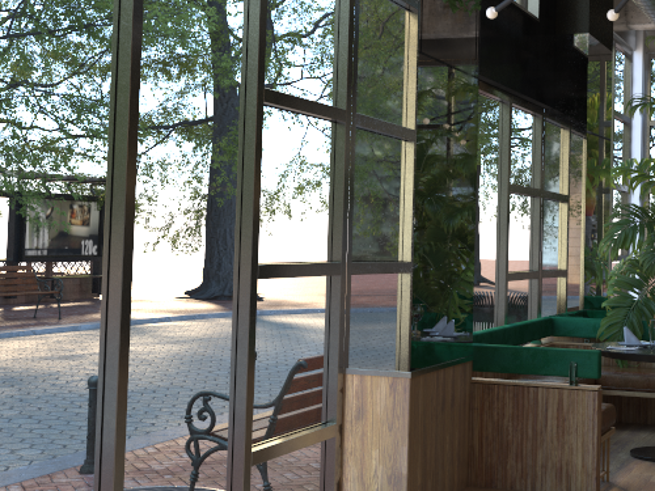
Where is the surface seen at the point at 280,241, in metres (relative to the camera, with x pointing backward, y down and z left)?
(-5.72, -0.02, 0.22)

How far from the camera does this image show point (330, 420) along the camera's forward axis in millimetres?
6241

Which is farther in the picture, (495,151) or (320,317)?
(495,151)

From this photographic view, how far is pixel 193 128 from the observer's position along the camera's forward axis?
4.98m

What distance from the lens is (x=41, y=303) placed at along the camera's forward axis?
417 centimetres

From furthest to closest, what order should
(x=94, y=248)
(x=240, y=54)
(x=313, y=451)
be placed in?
(x=313, y=451), (x=240, y=54), (x=94, y=248)

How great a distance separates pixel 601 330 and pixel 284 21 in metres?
4.73

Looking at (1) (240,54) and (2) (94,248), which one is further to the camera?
(1) (240,54)

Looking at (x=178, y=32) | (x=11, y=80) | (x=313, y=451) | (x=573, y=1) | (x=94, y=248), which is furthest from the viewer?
(x=573, y=1)

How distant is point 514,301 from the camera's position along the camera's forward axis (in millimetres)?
9383

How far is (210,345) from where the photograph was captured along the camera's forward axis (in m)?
5.17

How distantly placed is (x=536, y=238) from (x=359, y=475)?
13.6 feet

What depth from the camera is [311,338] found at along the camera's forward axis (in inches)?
238

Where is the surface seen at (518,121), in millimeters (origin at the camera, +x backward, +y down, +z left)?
(-9365, -1016, -1553)

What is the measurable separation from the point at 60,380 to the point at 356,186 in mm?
2390

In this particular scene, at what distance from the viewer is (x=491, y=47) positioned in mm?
8202

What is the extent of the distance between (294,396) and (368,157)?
131cm

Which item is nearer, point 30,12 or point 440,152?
point 30,12

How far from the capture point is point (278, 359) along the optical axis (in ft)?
18.8

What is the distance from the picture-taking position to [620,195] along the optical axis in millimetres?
13269

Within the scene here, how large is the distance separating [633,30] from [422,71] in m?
7.95

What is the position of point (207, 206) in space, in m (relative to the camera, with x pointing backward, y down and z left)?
(-5.11, -0.17, 0.51)

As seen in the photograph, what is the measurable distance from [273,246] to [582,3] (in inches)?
204
